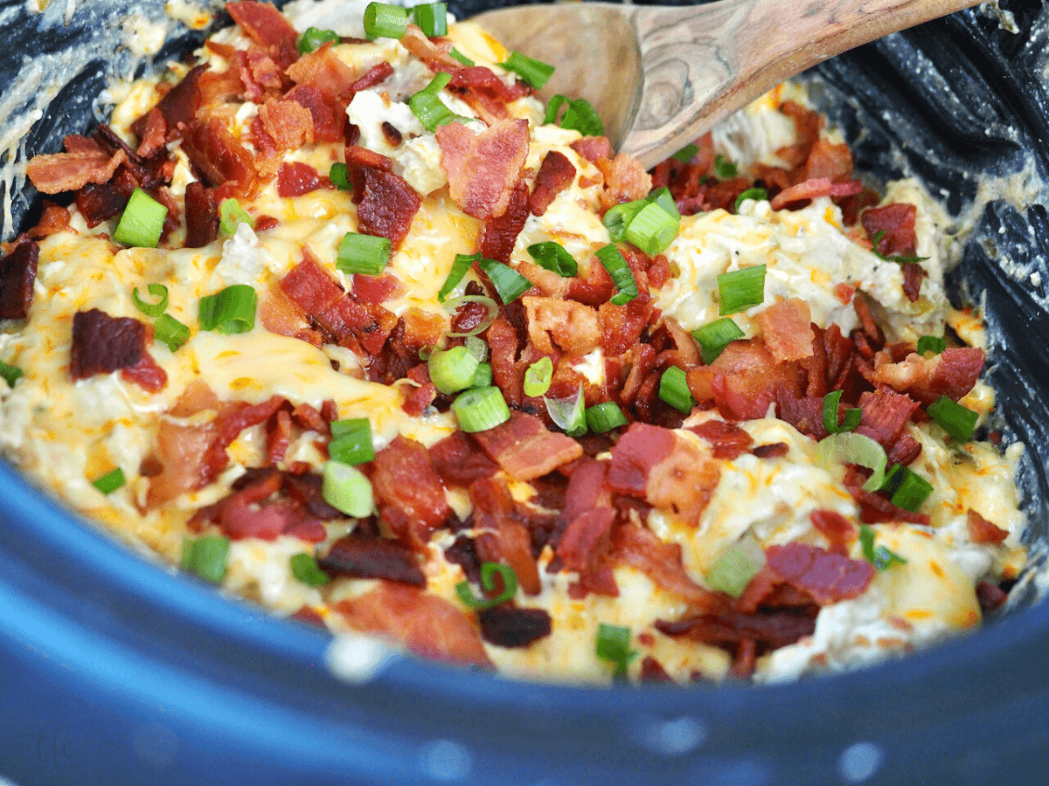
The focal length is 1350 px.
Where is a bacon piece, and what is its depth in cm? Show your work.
Location: (415, 623)
Edge pixels: (340, 601), (491, 664)
Apparent span = √((491 - 340)² + (664 - 601)²) = 164 px
True span ≈ 3.7 cm
Distance from the camera = focal length · true span / apparent span = 1350 · 3.7 / 164 = 30.5 cm
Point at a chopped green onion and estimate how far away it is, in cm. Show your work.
Location: (855, 455)
Edge pixels: (823, 438), (885, 471)
Apparent span = √((885 - 823)² + (471 - 438)²) = 70 px
True span ≈ 1.9 cm
Distance from the camera = focal length · true span / apparent span = 1350 · 1.9 / 70 = 36.6 cm
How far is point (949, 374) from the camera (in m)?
0.396
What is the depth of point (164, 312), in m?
0.362
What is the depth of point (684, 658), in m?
0.323
